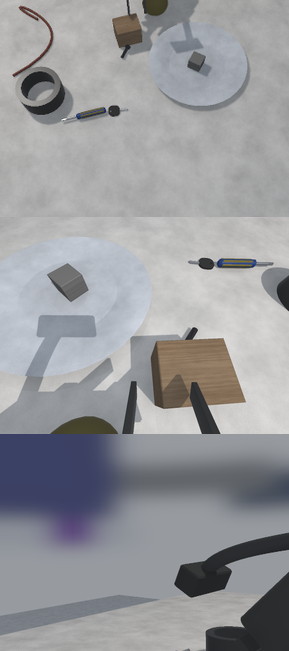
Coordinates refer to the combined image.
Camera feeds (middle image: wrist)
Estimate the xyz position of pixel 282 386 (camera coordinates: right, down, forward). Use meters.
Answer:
(0.161, 0.072, 0.162)

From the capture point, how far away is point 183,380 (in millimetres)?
106

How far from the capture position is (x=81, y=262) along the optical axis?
0.775 ft

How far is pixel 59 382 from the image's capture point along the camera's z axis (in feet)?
0.500

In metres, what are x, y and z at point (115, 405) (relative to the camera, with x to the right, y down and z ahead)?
(-0.031, 0.083, 0.145)

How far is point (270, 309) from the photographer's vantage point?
8.44 inches

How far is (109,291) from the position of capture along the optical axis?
210mm

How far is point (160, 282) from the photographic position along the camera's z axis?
0.753 ft

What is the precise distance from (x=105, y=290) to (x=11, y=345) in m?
0.130

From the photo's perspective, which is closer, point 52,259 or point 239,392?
point 239,392

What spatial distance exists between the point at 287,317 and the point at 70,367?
30.7 centimetres

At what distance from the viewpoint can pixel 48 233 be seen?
0.275 meters

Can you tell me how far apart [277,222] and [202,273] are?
0.298 m

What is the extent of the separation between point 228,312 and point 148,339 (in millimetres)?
129

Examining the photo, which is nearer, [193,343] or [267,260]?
[193,343]

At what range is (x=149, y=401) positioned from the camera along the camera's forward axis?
14.8cm
